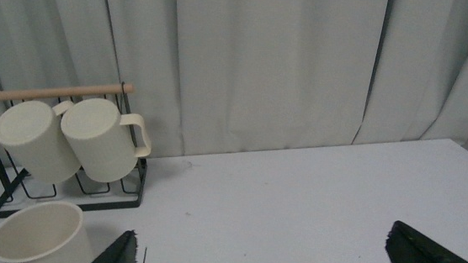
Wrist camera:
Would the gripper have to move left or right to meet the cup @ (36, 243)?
That's left.

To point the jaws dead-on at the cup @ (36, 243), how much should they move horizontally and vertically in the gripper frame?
Go 0.230 m to the left and 0.219 m down.

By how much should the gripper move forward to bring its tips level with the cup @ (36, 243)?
Looks like 0.217 m.

